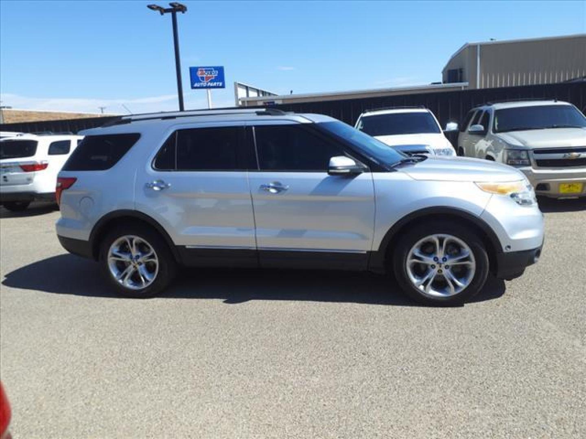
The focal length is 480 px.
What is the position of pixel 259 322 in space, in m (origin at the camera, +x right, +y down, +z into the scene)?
(-0.29, 0.89, 4.15)

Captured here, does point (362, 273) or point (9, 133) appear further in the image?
point (9, 133)

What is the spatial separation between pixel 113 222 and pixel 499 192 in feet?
12.3

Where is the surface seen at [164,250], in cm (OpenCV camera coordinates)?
(-130, 31, 486)

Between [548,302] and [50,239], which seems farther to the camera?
[50,239]

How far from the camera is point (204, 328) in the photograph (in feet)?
13.4

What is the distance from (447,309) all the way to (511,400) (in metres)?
1.43

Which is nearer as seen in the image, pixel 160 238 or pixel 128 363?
pixel 128 363

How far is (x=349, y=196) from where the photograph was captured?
14.1ft

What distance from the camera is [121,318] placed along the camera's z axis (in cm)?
445

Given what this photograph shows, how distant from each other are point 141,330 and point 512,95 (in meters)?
13.7

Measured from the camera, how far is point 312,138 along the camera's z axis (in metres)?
4.50

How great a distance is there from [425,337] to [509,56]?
26219 mm

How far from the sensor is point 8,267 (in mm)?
6504

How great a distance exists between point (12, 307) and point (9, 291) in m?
0.65

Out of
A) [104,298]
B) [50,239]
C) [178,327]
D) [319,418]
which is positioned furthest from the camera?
[50,239]

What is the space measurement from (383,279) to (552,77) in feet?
84.0

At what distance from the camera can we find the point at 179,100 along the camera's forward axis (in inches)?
667

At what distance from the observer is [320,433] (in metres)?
2.62

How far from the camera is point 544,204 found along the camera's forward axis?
866 cm

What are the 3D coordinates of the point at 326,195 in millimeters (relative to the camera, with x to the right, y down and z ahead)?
(298, -214, 4332)

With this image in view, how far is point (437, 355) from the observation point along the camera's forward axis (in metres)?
3.39

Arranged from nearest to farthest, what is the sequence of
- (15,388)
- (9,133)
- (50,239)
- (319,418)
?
(319,418)
(15,388)
(50,239)
(9,133)
